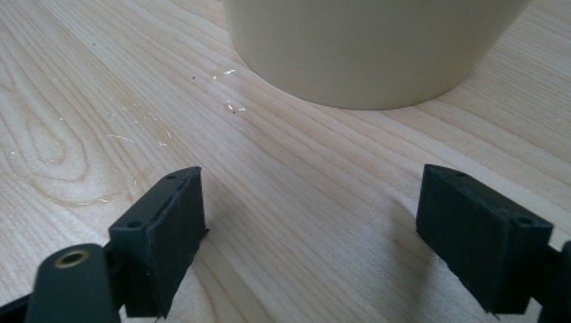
depth of point [470, 162]	4.6 in
distance camera to the container near [369, 46]	3.9 in
depth reading for point [162, 39]	6.0 in
range to point [133, 261]	2.3 in
